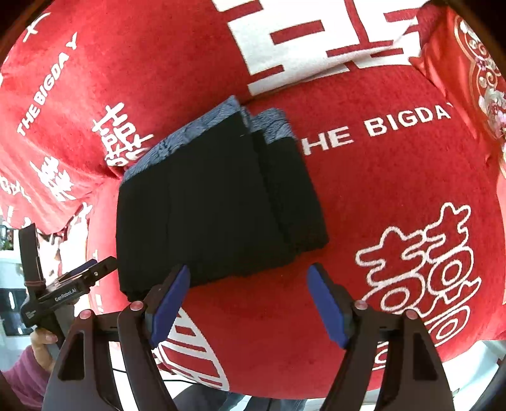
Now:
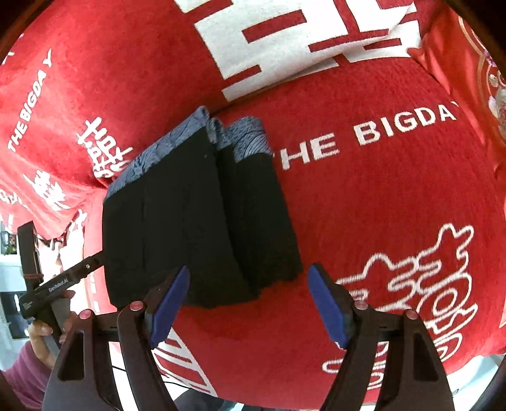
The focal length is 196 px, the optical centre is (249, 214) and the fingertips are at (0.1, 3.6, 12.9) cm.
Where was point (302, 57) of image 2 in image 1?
[320, 61]
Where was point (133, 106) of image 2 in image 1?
[160, 94]
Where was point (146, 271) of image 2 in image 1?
[168, 258]
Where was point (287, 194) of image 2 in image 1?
[311, 176]
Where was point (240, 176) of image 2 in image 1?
[271, 156]
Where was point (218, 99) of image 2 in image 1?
[243, 92]
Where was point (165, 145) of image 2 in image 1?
[196, 128]
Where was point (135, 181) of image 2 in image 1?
[159, 163]
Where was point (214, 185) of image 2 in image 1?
[250, 160]
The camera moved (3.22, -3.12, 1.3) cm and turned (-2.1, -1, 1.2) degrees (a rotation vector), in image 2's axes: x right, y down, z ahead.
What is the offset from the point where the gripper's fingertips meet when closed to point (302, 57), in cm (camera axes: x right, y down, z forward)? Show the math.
Match in image 1: (320, 61)
Lens distortion: too large to triangulate
Estimated depth: about 16.7 cm
Right of the camera: about 6.3 cm
Down from the camera: about -18.4 cm
From the fingertips = (right, down, depth) - fingertips = (6.3, -18.4, 16.7) - (0.1, 3.6, 12.9) = (6.2, -22.0, 3.8) cm
If I closed now, would that point be between the fingertips? no
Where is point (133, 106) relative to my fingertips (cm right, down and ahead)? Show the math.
Match in image 1: (160, 94)
Lens distortion: too large to triangulate
Estimated depth: about 21.1 cm
Right of the camera: about -16.4 cm
Down from the camera: about -15.4 cm
From the fingertips = (right, down, depth) - fingertips = (-16.4, -15.4, 21.1) - (0.1, 3.6, 12.9) = (-16.5, -19.0, 8.2) cm
If I closed now, would that point be between the fingertips? no
